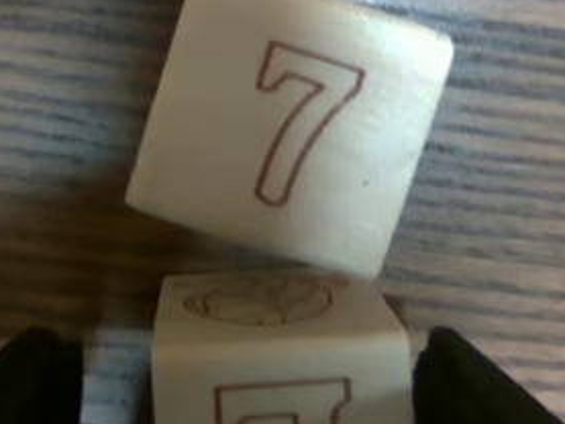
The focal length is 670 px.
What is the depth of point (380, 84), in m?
0.073
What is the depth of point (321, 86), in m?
0.073
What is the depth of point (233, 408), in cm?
7.8
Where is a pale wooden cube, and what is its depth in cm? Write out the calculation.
Position in the image: (284, 361)
Endpoints: (153, 383), (411, 383)
Apparent span = 411 - 153 = 258 px
Physical span ~ 3.1 cm
Distance = focal length * physical span / apparent span = 670 * 3.1 / 258 = 8.1 cm
